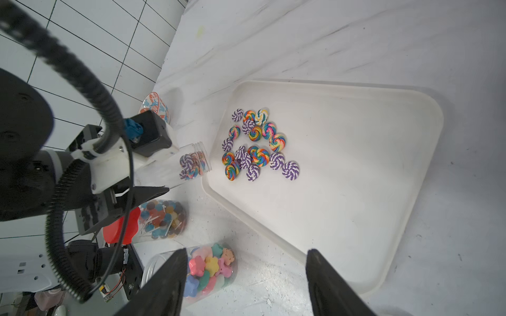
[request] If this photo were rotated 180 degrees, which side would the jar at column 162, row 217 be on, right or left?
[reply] right
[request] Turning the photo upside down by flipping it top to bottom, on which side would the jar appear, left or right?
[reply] left
